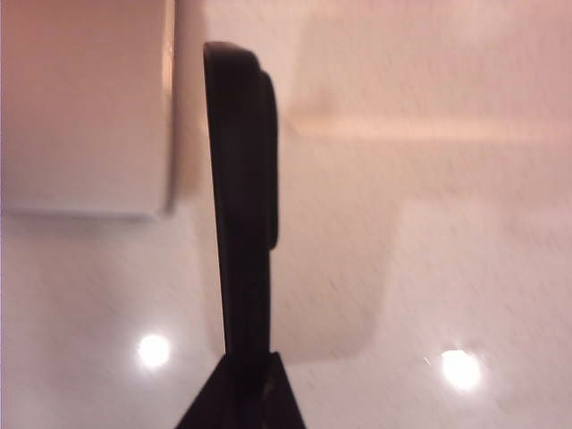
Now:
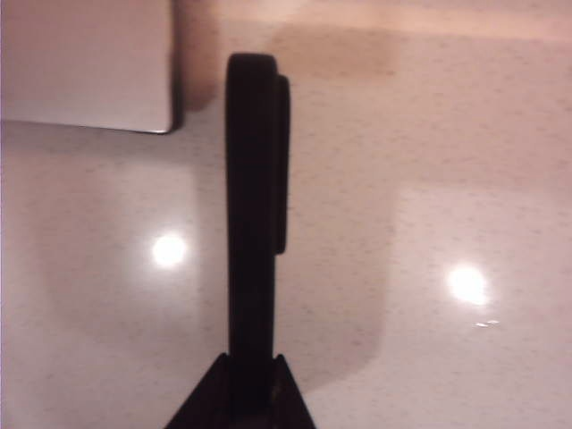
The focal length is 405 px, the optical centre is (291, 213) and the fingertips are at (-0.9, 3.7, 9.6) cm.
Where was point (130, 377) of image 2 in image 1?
out of view
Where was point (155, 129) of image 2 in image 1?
[151, 208]
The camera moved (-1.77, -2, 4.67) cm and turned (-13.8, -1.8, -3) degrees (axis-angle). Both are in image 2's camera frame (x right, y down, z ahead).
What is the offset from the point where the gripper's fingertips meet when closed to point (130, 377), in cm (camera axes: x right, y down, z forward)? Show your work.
Match in image 1: out of view, so can't triangulate
Depth ≈ 20.0 cm
Right of the camera = (x − centre x) × depth / focal length = (130 − 291) × 20.0 / 405 = -8.0 cm
Down from the camera = (y − centre y) × depth / focal length = (377 − 213) × 20.0 / 405 = 8.1 cm
Offset = (right, down, depth) − fingertips = (-8.0, 8.1, 20.0) − (-0.9, 3.7, 9.6) = (-7.1, 4.4, 10.4) cm
Between the fingers? no
